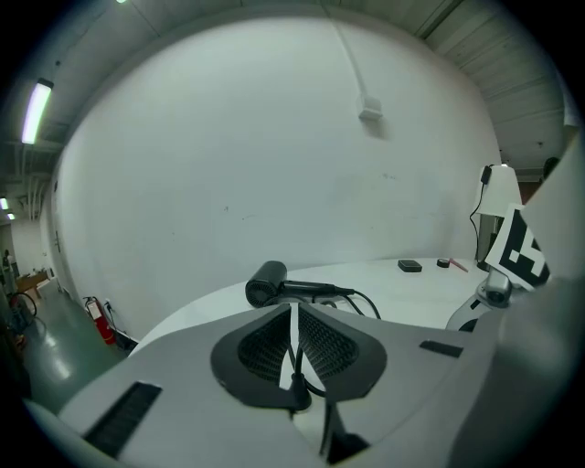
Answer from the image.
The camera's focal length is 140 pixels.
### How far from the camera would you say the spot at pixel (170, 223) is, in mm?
435 mm

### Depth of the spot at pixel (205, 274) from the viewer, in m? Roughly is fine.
0.47 m

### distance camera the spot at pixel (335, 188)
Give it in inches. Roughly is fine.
17 in

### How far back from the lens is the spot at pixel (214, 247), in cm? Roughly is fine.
46 cm

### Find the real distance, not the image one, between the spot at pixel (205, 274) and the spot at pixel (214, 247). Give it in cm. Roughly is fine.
13 cm

